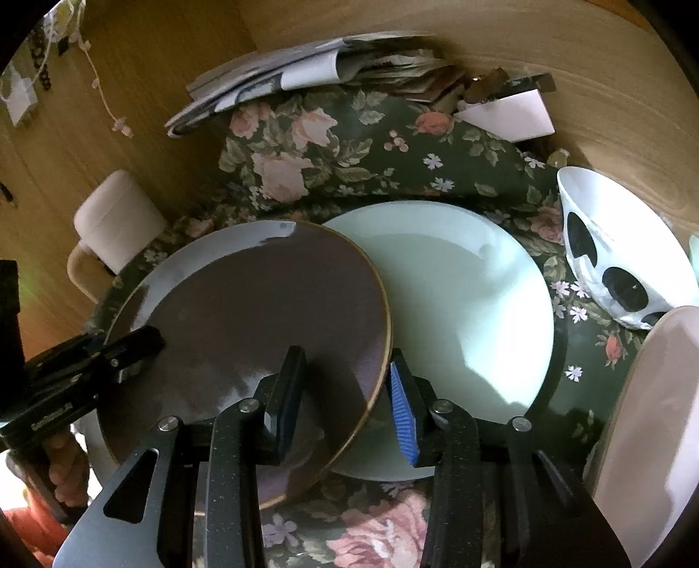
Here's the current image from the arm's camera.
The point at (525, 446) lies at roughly 2.1 inches from the camera.
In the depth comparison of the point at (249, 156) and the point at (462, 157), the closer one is the point at (462, 157).
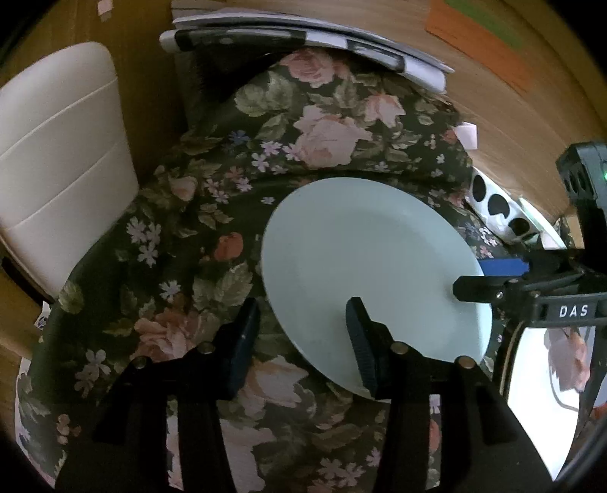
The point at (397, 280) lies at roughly 6.2 inches from the camera.
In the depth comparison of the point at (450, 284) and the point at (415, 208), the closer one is the point at (450, 284).
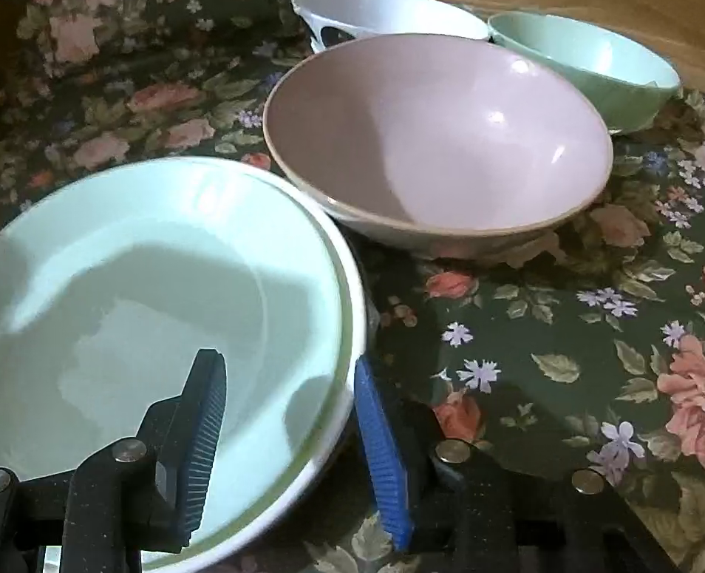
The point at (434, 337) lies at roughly 7.0 inches from the camera.
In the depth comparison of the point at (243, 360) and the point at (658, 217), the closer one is the point at (243, 360).
